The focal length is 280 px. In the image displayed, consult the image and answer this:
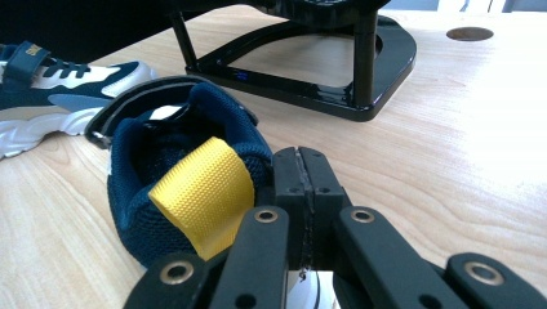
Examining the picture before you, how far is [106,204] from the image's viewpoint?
0.744ft

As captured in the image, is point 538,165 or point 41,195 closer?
point 538,165

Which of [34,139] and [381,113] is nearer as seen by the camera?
[381,113]

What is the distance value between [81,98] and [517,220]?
1.257ft

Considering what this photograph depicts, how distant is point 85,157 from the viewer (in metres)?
0.283

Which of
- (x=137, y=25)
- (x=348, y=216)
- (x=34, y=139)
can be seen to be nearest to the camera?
(x=348, y=216)

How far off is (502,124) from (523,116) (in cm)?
2.0

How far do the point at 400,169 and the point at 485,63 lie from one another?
0.622 feet

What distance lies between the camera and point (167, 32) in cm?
58.6

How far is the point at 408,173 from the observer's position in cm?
20.0

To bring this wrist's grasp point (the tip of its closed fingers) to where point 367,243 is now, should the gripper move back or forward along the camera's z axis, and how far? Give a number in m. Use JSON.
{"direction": "back", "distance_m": 0.052}

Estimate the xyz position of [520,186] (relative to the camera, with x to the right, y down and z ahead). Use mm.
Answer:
(157, 20, 176)

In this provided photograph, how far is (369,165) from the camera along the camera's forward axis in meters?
0.212

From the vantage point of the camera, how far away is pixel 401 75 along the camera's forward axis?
0.286 metres

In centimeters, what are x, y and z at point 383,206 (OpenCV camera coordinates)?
(7.2, 3.4, 18.1)

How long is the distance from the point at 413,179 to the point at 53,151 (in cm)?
35.4

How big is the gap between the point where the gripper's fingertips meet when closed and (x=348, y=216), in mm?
44

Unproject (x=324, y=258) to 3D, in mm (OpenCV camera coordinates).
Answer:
(15, 30, 80)

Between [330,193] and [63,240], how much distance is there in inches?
8.64

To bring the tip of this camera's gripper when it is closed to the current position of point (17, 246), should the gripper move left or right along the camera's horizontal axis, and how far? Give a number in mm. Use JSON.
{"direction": "left", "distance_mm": 199}

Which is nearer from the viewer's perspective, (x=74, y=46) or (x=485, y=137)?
(x=485, y=137)

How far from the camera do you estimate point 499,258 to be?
0.146 metres

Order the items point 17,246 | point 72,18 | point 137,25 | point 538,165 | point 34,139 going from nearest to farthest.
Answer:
point 538,165 < point 17,246 < point 34,139 < point 72,18 < point 137,25

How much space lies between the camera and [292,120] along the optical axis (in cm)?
27.3

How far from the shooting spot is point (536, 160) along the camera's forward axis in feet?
0.622

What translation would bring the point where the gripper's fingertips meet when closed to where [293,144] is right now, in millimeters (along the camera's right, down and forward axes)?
(9, -14, 132)

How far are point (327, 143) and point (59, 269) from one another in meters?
0.214
